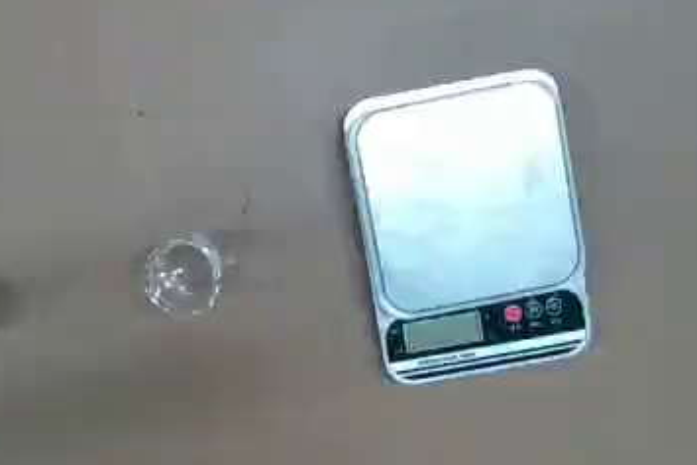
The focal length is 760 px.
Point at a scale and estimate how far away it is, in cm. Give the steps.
Location: (462, 175)
Endpoints: (446, 85), (495, 369)
Size in pixels = √((495 - 446)² + (369 - 85)²) = 288 px
Actual size ≈ 20.3 cm
Depth = focal length · actual size / size in pixels = 760 · 20.3 / 288 = 53.6 cm
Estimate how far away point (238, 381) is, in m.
0.561
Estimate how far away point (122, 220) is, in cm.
55.0
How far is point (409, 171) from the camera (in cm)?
50.8
